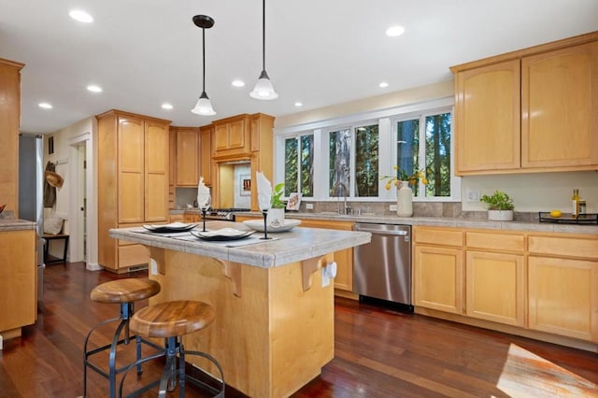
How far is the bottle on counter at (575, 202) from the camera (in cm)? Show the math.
Edges: (576, 188), (576, 216)
True span ≈ 23.2 cm
Span in the image = 216 - 188 = 28 px
Focal length ≈ 330 px
Distance from the camera = focal length · true span / span in the image = 330 · 23.2 / 28 = 273.4 cm
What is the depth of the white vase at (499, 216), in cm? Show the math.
Edges: (487, 215), (513, 215)
True span ≈ 23.7 cm
Span in the image = 513 - 487 = 26 px
Distance from the camera = focal length · true span / span in the image = 330 · 23.7 / 26 = 300.8 cm
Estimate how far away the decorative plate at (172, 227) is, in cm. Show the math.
Edges: (143, 228), (196, 225)
True span ≈ 34.5 cm
Span in the image = √((196 - 143)² + (228 - 225)²) = 53 px
Distance from the camera = focal length · true span / span in the image = 330 · 34.5 / 53 = 214.8 cm
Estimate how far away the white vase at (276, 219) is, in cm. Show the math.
Edges: (275, 208), (275, 227)
True span ≈ 12.4 cm
Span in the image = 227 - 208 = 19 px
Distance from the camera = focal length · true span / span in the image = 330 · 12.4 / 19 = 215.4 cm
